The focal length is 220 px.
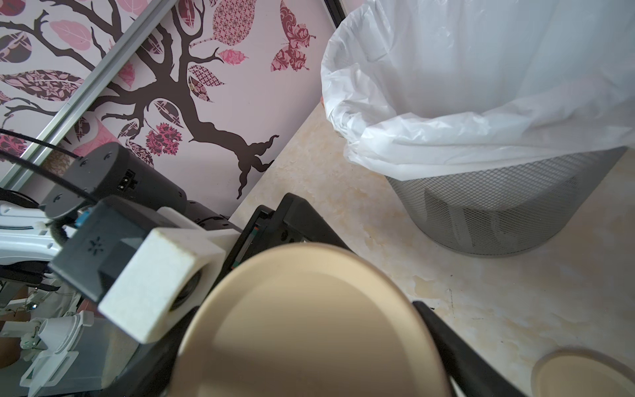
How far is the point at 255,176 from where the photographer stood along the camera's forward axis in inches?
31.15

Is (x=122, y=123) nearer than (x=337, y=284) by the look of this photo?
No

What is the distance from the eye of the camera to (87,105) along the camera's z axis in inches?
18.36

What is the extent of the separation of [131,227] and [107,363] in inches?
33.35

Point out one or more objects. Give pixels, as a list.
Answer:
- beige lid (309, 326)

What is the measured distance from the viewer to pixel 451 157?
14.4 cm

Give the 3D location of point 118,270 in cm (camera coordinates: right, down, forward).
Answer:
(-6.6, 2.6, 7.7)

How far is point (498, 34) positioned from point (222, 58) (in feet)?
1.959

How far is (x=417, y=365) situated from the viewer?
0.067 metres

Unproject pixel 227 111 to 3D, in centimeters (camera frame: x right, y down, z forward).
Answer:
(-24.4, -21.8, 65.9)

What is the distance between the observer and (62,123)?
461mm

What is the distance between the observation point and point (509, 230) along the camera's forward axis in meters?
0.266

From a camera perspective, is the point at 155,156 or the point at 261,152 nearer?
the point at 155,156

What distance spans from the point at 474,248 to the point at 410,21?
0.291m

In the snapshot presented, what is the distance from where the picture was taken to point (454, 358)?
68 millimetres

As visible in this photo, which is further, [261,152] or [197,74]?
[261,152]

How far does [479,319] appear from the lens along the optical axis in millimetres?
295

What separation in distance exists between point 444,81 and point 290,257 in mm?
335
